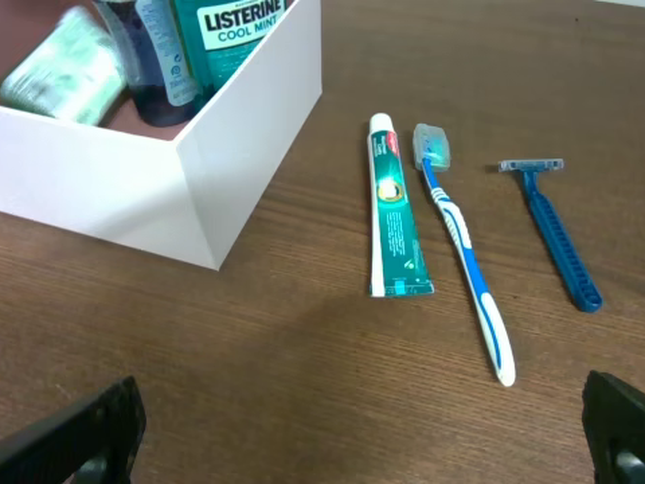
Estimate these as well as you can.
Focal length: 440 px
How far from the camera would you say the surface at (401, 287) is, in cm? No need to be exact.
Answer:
24 cm
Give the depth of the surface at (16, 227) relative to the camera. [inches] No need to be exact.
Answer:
11 in
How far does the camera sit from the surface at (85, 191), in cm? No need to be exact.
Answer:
23 cm
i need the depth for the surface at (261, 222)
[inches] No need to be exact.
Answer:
11 in
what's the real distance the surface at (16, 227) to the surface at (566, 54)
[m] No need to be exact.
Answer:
0.48 m
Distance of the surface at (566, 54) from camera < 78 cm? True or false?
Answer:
true
